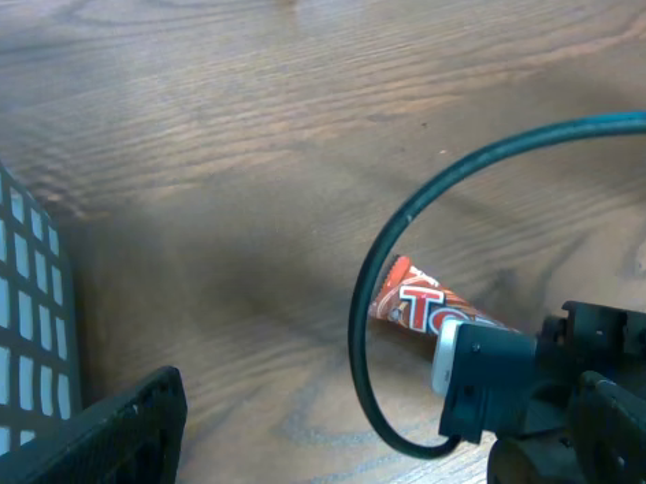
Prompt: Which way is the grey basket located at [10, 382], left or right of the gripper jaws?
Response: Left

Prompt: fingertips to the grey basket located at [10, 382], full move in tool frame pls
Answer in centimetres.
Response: Left by 16.9 centimetres / down by 7.6 centimetres / forward by 8.1 centimetres

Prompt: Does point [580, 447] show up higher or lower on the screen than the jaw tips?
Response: Lower

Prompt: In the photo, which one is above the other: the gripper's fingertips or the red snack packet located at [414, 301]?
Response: The red snack packet located at [414, 301]

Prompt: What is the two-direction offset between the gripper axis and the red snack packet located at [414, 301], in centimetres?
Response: Right by 2.5 centimetres / down by 11.1 centimetres

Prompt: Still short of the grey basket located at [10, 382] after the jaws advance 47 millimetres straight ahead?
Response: Yep

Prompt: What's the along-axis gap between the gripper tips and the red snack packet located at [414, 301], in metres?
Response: 0.199 metres

